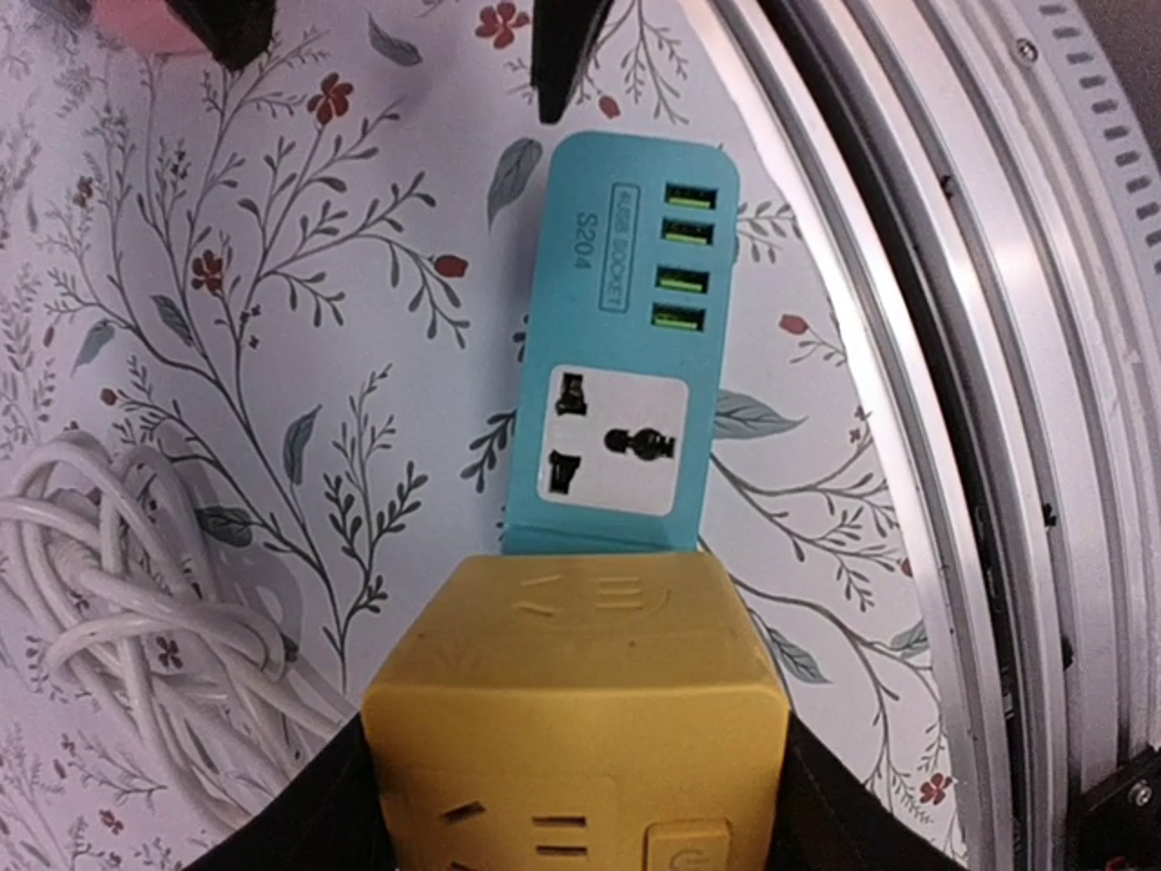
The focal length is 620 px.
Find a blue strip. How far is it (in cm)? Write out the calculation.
Pixel: (617, 363)
Edge pixels: (527, 338), (721, 363)
Span in pixels = sqrt((721 - 527)^2 + (363 - 338)^2) = 196 px
Real span ≈ 4.8 cm
Depth = focal length * real span / span in pixels = 620 * 4.8 / 196 = 15.2 cm
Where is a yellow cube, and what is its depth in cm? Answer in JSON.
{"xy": [572, 690], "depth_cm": 7.5}
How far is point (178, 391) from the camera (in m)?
0.190
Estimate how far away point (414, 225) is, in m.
0.181
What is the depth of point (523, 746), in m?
0.075
